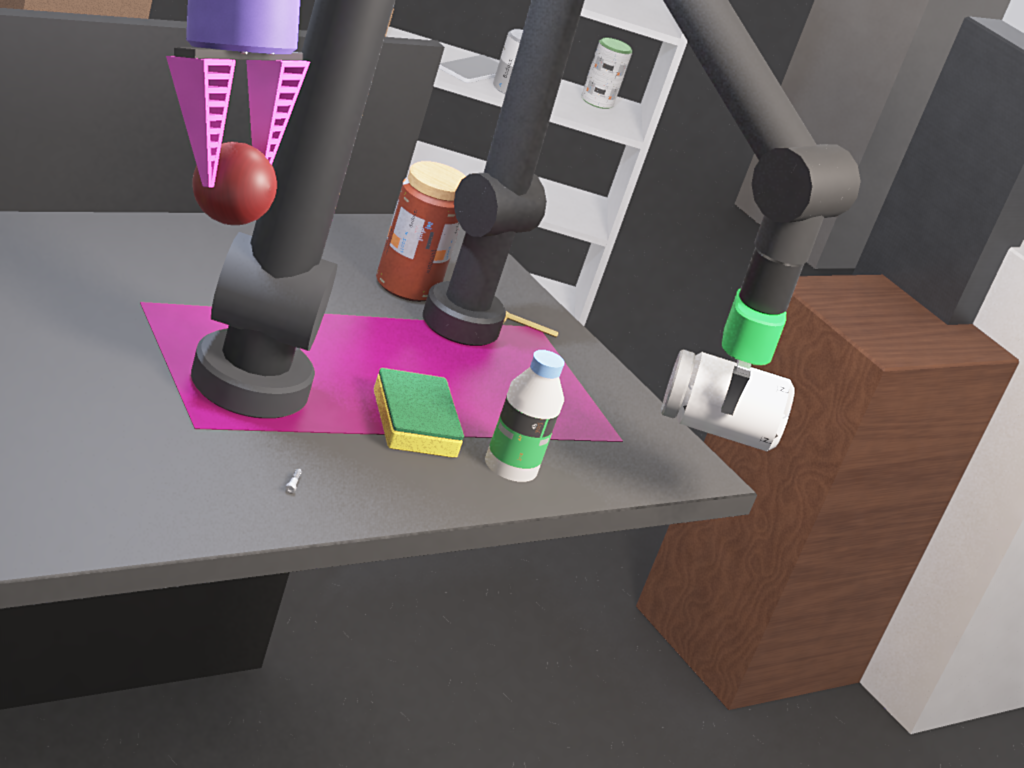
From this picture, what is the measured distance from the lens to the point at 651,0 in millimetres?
3477

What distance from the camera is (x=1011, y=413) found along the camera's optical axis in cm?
295.5

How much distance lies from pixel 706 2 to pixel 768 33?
17.207 feet

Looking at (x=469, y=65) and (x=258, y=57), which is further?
(x=469, y=65)

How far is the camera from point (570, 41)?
6.028 feet

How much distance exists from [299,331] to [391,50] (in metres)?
0.706

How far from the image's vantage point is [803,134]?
5.363 feet

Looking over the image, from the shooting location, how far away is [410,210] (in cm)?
197.2

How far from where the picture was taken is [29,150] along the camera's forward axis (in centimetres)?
208.8

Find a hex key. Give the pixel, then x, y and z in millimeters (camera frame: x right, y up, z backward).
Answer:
(531, 325), at (22, 66, -2050)

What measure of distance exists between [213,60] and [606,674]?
2.042 meters

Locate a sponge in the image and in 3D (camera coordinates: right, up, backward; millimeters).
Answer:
(418, 413), at (-91, -29, -1762)

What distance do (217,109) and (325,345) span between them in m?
0.693

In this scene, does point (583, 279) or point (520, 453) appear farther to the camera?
point (583, 279)

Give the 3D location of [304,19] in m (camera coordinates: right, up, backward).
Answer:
(-0.617, 1.083, -5.392)

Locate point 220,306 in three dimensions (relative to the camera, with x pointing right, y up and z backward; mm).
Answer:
(-269, 72, -1678)

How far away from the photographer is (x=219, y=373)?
1.701m

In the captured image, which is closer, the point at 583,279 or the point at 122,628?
the point at 122,628

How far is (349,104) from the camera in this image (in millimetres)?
1610
